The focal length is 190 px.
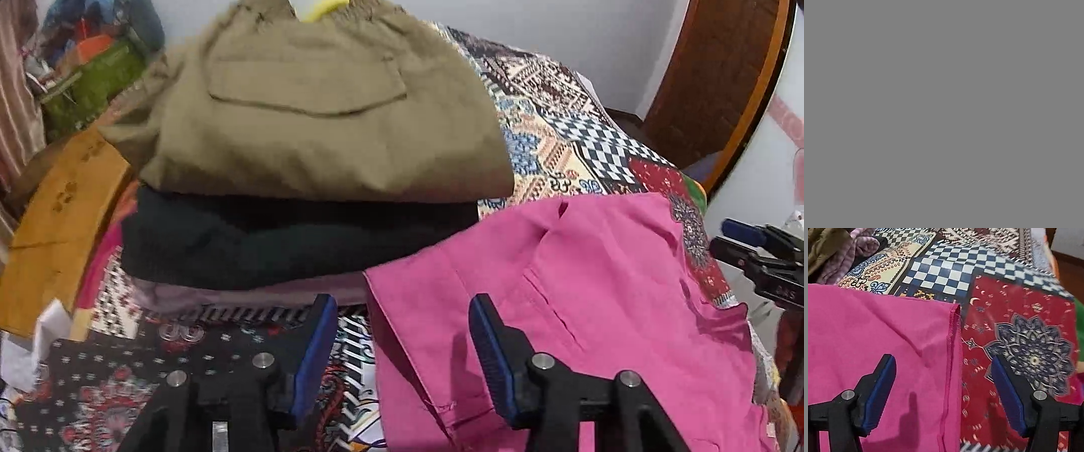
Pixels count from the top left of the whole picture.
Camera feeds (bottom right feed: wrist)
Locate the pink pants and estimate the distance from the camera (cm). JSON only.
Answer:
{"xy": [841, 348], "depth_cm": 18.4}

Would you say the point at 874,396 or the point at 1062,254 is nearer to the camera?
the point at 874,396

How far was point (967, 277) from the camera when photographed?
0.876ft

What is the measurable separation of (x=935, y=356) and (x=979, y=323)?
0.078 m

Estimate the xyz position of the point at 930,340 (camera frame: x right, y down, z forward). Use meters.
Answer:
(-0.016, 0.001, 0.199)

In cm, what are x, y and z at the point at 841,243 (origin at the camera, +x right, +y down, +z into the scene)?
(-18.1, -16.2, 25.3)

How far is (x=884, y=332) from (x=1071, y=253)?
1779 mm

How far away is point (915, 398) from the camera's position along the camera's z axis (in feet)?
0.553

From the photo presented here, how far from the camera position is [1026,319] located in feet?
0.787

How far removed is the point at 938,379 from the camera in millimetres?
184

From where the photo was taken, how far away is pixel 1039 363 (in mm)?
209

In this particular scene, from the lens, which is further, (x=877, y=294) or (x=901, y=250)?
(x=901, y=250)

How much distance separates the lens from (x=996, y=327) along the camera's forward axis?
0.234 metres

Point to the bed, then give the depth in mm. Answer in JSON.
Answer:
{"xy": [1023, 325], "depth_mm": 235}

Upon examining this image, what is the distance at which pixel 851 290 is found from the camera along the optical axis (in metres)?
0.209

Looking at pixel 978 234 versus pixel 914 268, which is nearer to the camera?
pixel 914 268

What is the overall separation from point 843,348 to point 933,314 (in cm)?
11.0

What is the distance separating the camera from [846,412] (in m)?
0.065

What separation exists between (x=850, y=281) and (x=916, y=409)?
0.664 ft
